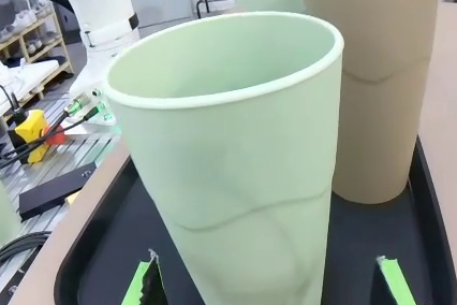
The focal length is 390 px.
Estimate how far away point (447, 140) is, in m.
0.34
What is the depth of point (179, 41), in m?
0.16
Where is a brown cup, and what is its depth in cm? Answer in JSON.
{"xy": [383, 9], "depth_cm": 18.4}
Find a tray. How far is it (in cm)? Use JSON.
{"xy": [402, 229], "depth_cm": 25.7}
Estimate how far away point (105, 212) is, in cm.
29.7
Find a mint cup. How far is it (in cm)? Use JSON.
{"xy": [223, 102], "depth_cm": 9.8}
